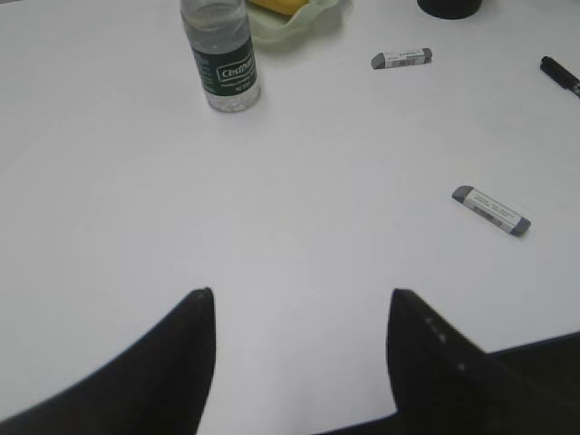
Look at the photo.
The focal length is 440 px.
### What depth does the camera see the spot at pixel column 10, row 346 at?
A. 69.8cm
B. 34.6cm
B

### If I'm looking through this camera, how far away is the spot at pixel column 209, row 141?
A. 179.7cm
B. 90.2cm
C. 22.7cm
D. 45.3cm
D

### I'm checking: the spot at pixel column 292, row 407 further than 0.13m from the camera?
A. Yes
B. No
A

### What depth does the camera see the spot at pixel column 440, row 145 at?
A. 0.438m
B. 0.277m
A

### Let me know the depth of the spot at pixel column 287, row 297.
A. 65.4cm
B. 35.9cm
B

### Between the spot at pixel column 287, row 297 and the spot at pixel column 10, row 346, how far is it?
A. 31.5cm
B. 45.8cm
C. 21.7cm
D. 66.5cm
C

